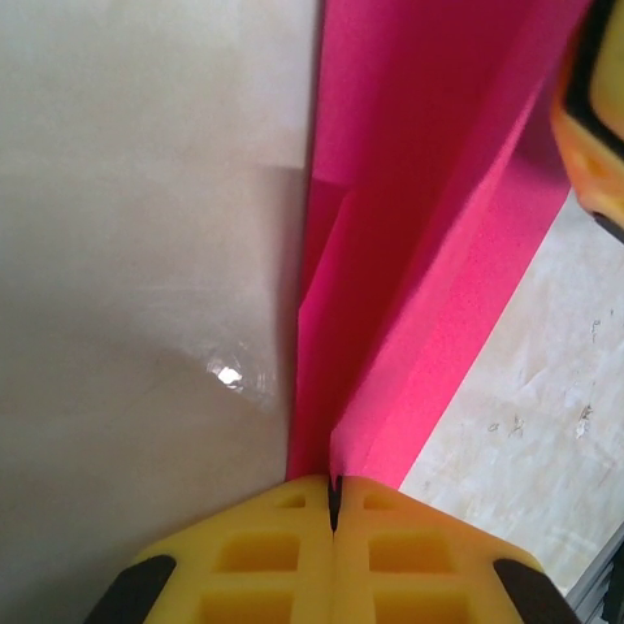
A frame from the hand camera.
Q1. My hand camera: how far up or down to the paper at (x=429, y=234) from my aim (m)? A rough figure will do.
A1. Up by 0.05 m

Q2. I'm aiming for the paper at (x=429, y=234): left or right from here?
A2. Right

